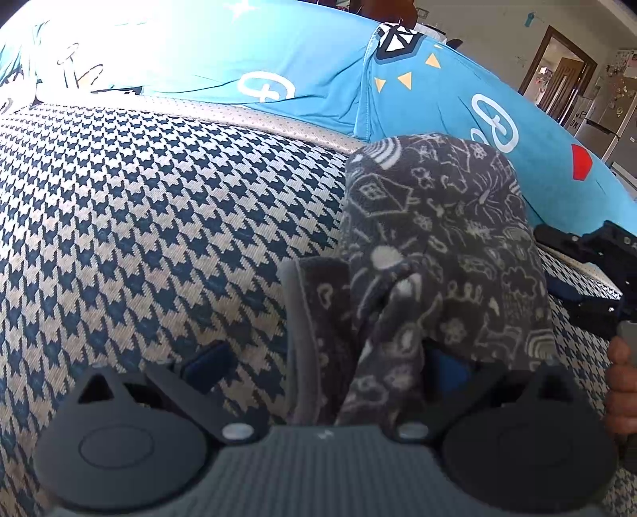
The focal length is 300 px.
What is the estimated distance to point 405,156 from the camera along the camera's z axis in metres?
0.20

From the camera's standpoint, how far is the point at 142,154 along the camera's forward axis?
229mm

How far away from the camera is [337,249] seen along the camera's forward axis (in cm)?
21.5

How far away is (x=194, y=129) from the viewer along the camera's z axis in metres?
0.28

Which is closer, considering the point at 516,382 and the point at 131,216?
the point at 516,382

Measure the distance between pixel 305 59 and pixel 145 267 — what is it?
29.5cm

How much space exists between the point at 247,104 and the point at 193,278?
26.2 cm

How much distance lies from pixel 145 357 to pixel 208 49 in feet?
1.22

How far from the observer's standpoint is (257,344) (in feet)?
0.51

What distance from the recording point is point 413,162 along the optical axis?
0.19 metres

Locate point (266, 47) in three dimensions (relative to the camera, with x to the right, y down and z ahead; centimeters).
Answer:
(-7.1, -27.9, 28.1)

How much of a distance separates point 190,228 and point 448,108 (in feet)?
1.04

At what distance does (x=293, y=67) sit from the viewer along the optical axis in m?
0.29

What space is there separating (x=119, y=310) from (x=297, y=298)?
108mm

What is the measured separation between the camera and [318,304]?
13.5cm

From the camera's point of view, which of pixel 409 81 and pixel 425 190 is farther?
pixel 409 81

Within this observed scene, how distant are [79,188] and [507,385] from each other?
313mm

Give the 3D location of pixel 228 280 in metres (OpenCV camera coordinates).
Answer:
(-0.059, 0.004, 0.175)

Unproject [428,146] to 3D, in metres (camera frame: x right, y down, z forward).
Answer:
(0.080, -0.100, 0.207)

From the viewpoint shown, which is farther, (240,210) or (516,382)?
(240,210)

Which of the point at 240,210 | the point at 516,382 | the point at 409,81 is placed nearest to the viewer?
the point at 516,382

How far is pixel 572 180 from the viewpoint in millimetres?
315

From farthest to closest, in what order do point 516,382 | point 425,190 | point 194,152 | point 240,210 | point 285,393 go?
point 194,152, point 240,210, point 425,190, point 285,393, point 516,382
